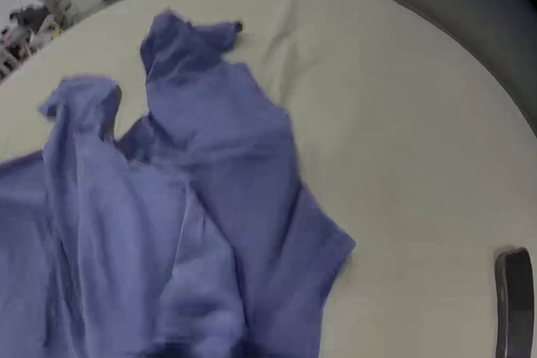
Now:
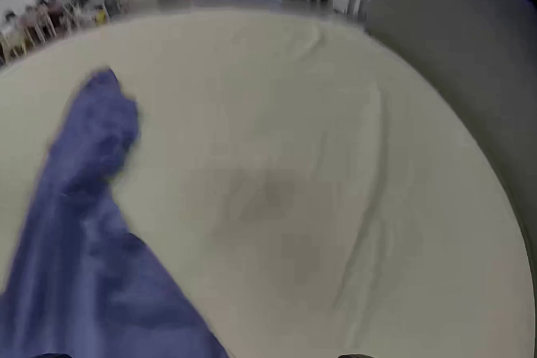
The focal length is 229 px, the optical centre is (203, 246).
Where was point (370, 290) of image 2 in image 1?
[290, 61]
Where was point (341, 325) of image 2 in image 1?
[270, 77]
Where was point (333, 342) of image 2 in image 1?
[267, 84]
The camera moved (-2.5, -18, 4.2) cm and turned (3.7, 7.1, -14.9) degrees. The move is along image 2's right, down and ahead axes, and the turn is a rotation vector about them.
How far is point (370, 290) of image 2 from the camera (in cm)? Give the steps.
Match in image 1: (290, 61)
Lens distortion: too large to triangulate
Depth by eye ≈ 14.6 cm
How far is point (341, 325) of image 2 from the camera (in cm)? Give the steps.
Match in image 1: (270, 77)
Lens distortion: too large to triangulate
Depth by eye ≈ 13.9 cm
